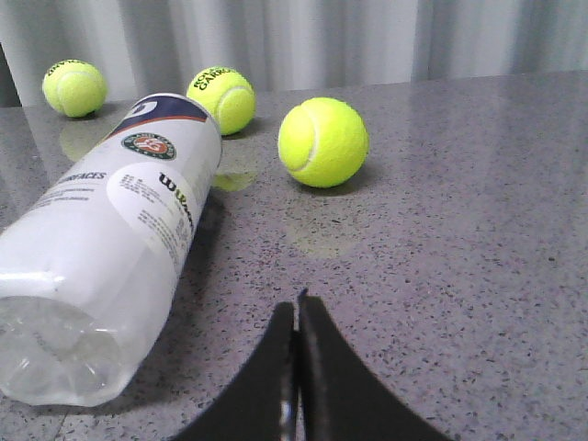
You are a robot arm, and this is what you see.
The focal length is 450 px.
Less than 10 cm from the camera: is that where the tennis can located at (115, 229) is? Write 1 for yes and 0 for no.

0

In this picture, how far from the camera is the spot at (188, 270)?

Roughly 26.3 cm.

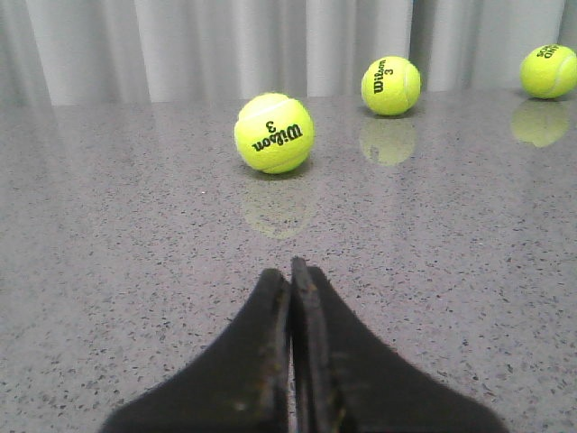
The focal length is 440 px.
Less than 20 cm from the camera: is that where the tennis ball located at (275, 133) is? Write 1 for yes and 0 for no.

0

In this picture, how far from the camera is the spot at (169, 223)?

Roughly 31.7 cm.

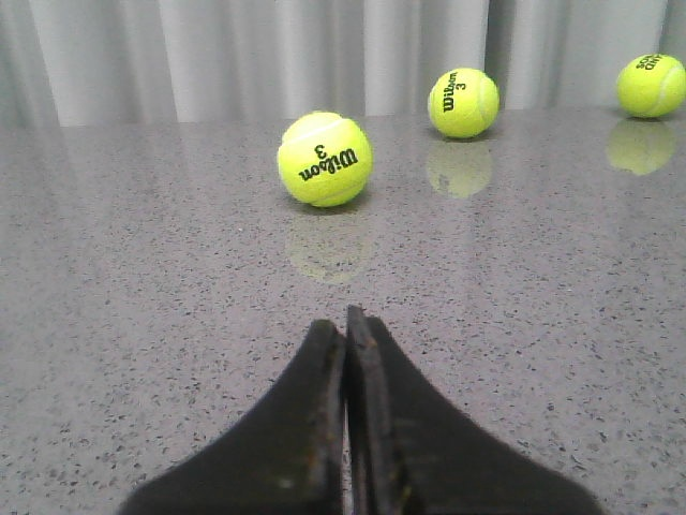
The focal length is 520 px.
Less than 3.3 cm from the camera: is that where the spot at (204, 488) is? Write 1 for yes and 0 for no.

0

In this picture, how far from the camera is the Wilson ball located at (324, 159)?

Roughly 35.7 cm.

